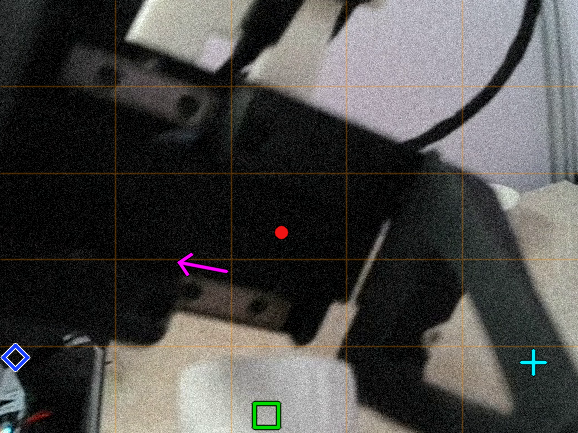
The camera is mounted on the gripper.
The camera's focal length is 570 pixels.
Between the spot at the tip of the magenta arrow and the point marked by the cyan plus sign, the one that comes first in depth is the point marked by the cyan plus sign.
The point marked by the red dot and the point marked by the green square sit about 2.6in from each other.
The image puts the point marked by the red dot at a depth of 5.5in.
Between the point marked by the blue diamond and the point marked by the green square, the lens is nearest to the point marked by the green square.
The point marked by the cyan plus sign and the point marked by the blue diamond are 20.4in apart.
